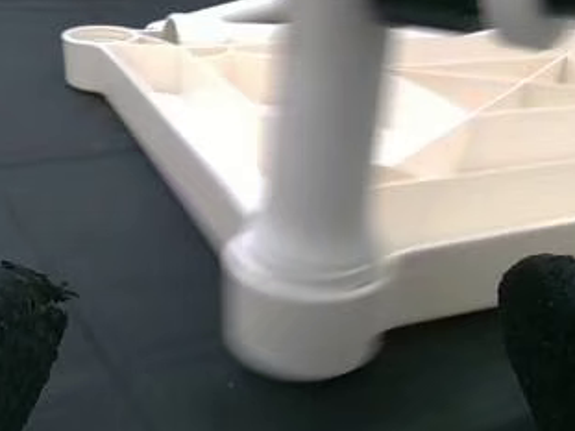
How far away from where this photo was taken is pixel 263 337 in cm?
24.6

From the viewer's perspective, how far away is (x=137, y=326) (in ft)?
0.89

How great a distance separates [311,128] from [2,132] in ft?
0.84

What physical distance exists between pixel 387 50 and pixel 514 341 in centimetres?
13.2

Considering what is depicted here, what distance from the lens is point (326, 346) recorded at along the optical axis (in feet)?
0.80

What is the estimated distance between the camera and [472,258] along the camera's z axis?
269 millimetres

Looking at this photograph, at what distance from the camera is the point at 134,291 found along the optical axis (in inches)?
11.40

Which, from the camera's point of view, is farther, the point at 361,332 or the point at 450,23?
the point at 361,332

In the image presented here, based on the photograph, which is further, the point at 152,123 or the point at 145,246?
the point at 152,123

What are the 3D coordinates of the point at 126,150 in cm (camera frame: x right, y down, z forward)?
(-8.9, -3.6, 41.2)

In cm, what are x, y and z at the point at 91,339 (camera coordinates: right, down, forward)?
(-6.9, 4.4, 25.9)

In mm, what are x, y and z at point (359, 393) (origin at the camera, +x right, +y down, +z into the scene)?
(23, 59, 251)

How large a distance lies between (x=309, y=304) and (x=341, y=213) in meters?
0.03

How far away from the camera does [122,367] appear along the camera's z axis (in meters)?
0.25

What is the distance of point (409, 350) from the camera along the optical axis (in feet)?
0.90

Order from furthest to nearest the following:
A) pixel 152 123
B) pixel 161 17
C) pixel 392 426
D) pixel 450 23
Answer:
pixel 161 17
pixel 152 123
pixel 392 426
pixel 450 23

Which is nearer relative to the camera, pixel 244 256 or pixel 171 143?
pixel 244 256

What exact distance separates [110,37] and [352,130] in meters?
0.33

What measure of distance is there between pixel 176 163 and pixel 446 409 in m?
0.17

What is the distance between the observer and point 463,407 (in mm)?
250

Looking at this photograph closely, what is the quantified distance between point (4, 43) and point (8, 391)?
0.55 metres

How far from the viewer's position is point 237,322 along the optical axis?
0.26 metres

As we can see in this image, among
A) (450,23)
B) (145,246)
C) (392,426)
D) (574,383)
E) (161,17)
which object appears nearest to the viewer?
(574,383)
